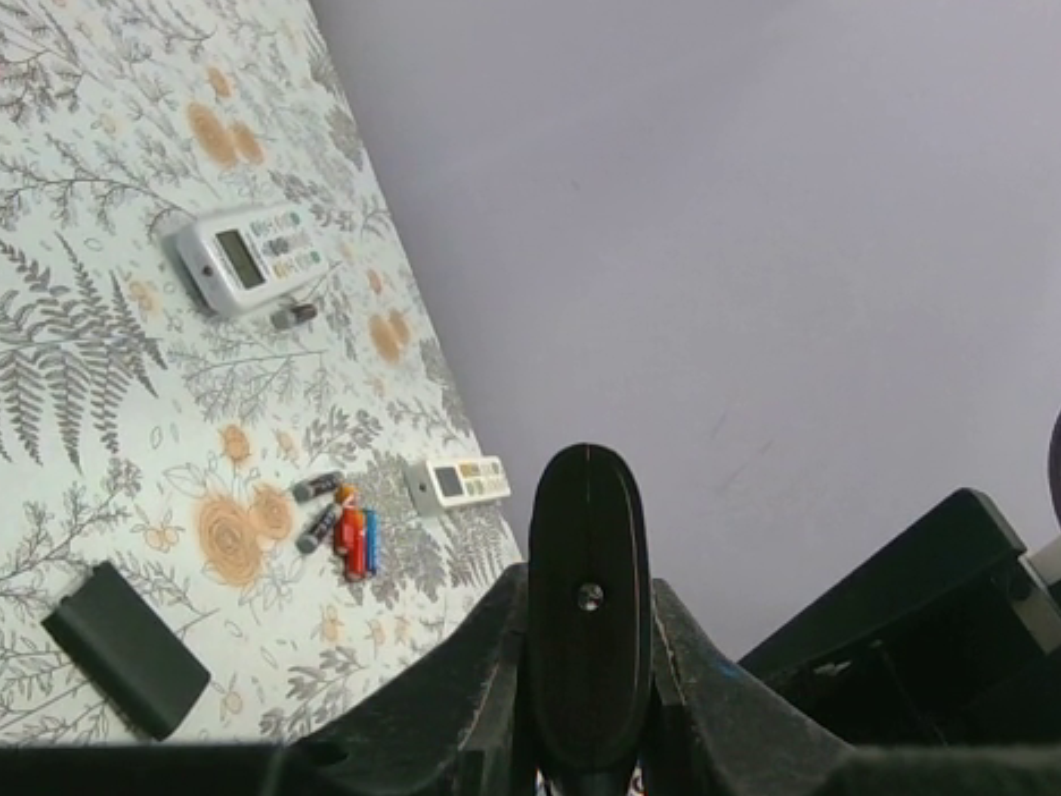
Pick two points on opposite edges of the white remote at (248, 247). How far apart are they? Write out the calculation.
Real size ~ 5.2 cm
Endpoints: (231, 208), (272, 300)
Size in the image = sqrt((272 - 231)**2 + (300 - 208)**2) = 101 px
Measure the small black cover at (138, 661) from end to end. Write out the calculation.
Real size ~ 6.0 cm
Endpoints: (73, 592), (187, 712)
Size in the image = sqrt((187 - 73)**2 + (712 - 592)**2) = 166 px
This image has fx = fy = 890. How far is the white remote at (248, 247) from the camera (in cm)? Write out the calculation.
Distance = focal length * real size / size in the image = 890 * 5.2 / 101 = 45.8 cm
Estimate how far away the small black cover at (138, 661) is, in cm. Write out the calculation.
Distance = focal length * real size / size in the image = 890 * 6.0 / 166 = 32.2 cm
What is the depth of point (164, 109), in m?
0.483
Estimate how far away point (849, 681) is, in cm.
23.3
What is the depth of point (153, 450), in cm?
38.2
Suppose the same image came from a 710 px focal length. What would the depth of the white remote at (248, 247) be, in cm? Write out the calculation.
Distance = focal length * real size / size in the image = 710 * 5.2 / 101 = 36.6 cm
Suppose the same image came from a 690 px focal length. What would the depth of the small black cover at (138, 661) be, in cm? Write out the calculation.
Distance = focal length * real size / size in the image = 690 * 6.0 / 166 = 24.9 cm
